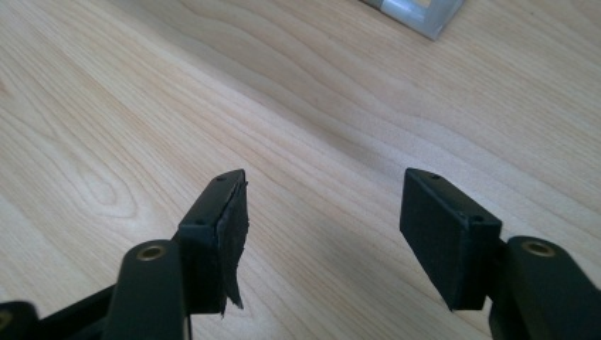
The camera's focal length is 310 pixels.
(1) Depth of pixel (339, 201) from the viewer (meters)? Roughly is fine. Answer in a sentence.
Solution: Measured from the camera, pixel (339, 201) is 0.15 meters away.
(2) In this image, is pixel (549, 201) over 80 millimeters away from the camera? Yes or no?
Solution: Yes
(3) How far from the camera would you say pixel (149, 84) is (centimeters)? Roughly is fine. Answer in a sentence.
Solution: The camera sees pixel (149, 84) at a depth of 17 centimeters.
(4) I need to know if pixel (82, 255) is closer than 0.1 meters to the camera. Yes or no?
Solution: No
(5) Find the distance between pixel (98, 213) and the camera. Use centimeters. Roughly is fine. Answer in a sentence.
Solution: The range from the camera to pixel (98, 213) is 16 centimeters.
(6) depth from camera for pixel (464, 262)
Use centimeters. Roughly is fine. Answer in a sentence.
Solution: Looking through the camera, pixel (464, 262) is about 7 centimeters away.
